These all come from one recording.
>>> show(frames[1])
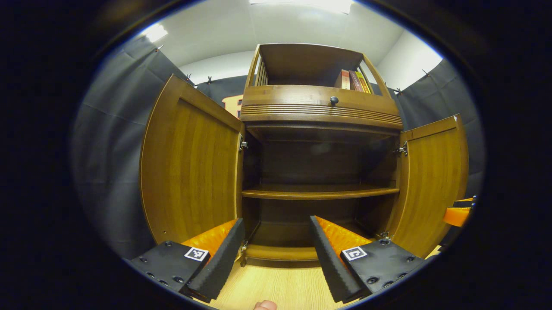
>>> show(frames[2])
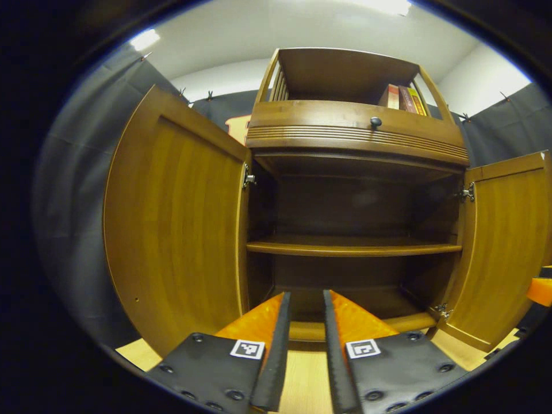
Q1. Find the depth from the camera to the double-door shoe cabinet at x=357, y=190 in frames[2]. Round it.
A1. 63 cm

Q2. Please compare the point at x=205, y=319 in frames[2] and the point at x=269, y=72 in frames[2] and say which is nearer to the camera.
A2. the point at x=205, y=319 in frames[2]

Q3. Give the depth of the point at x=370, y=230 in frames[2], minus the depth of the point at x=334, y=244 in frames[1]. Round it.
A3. 55 cm

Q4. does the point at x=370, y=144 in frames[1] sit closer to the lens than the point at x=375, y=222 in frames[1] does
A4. no

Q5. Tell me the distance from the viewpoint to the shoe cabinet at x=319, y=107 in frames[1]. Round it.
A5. 37 cm

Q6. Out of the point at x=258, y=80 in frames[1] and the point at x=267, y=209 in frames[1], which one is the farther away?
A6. the point at x=267, y=209 in frames[1]

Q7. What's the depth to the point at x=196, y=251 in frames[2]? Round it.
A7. 24 cm

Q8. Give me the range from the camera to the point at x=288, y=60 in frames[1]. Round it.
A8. 63 cm

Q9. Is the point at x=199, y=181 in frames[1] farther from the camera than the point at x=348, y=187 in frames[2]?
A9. no

